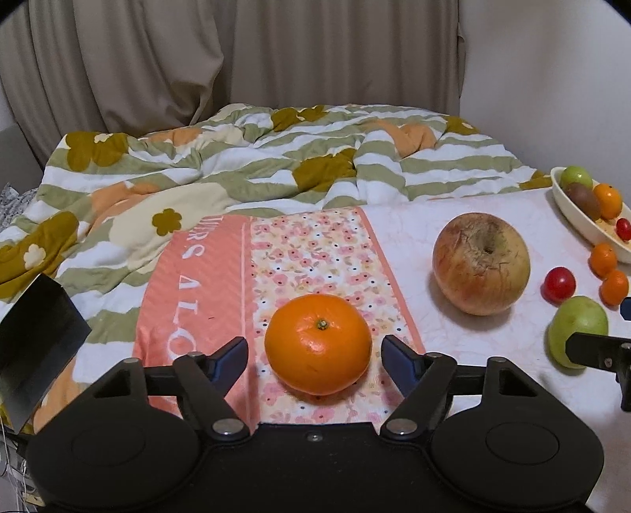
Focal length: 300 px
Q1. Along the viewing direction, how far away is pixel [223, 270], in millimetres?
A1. Close to 229 millimetres.

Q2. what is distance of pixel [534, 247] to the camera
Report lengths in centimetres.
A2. That's 24 centimetres.

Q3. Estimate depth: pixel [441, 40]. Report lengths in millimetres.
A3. About 964 millimetres from the camera.

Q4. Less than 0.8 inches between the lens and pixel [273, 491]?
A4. No

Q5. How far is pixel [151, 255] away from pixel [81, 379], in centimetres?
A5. They're about 29 centimetres apart.

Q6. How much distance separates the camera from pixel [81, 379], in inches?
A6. I'd estimate 14 inches.

